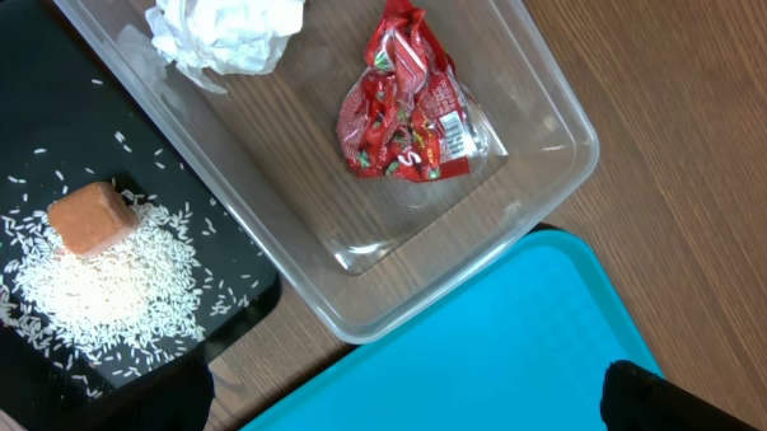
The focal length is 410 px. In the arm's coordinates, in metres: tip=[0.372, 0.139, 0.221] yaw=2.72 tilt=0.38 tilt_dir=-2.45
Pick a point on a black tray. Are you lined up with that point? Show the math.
Black tray: at (66, 113)
Going straight down, the gripper lands at: (354, 240)
Error right in the image: about -0.191 m
Error up in the image: about 0.088 m
Image right, in the arm's axes = (cos(yaw), sin(yaw)) = (cos(2.72), sin(2.72)) = (-0.912, 0.409)
Image up, in the arm's axes = (-sin(yaw), cos(yaw)) = (-0.409, -0.912)
Move = error right * image right + error up * image up = -0.191 * (-0.912, 0.409) + 0.088 * (-0.409, -0.912) = (0.138, -0.158) m
Goal = tip + move = (0.372, 0.139) + (0.138, -0.158) = (0.510, -0.019) m
Length of the move = sqrt(0.138^2 + (-0.158)^2) = 0.210 m
Lined up (within 0.02 m)? 0.210 >= 0.02, so no
